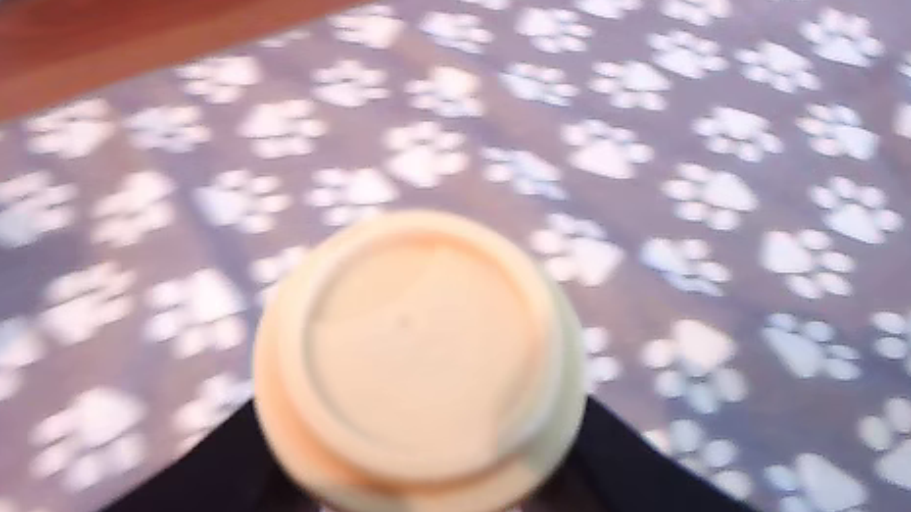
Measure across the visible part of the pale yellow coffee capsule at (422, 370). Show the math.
True span ≈ 3.1 cm
Opposite edges: (298, 483), (540, 265)
Span in pixels = √((540 - 298)² + (483 - 265)²) = 326 px
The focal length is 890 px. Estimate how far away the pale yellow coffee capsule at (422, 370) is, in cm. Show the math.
Distance = focal length × true span / span in pixels = 890 × 3.1 / 326 = 8.5 cm
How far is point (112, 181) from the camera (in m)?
0.325
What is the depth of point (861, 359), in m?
0.291
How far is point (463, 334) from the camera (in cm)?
8.6
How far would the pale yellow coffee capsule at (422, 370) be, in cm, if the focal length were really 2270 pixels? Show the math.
Distance = focal length × true span / span in pixels = 2270 × 3.1 / 326 = 21.6 cm
